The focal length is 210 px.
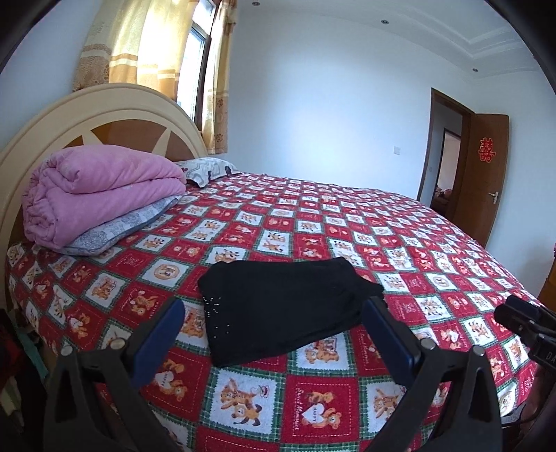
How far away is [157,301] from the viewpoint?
29.7cm

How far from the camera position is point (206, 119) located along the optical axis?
152.8cm

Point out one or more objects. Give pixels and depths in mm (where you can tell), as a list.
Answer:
- grey pillow (122, 229): 417 mm
- open wooden door (483, 177)
- folded pink quilt (101, 195): 367 mm
- headboard (104, 115)
- curtained window (167, 42)
- red patterned bedspread (313, 223): 677 mm

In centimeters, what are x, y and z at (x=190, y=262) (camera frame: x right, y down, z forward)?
(-16.2, 5.0, 40.5)

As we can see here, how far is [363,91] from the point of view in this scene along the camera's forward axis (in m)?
1.806

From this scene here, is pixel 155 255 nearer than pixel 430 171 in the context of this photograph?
Yes

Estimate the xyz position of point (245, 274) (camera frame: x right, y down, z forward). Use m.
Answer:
(-0.040, 0.057, 0.326)

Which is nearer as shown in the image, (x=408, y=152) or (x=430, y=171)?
(x=408, y=152)

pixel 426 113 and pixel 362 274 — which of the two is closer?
pixel 362 274

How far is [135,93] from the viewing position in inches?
26.62

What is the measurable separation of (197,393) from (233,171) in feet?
4.356

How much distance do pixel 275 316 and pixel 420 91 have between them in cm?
295.1

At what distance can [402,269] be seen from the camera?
475 millimetres

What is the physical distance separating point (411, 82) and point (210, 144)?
8.093ft

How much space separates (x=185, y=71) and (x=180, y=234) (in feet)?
5.033

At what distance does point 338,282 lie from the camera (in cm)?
34.0

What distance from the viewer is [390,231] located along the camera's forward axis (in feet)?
2.325

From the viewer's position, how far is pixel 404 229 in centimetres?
72.9
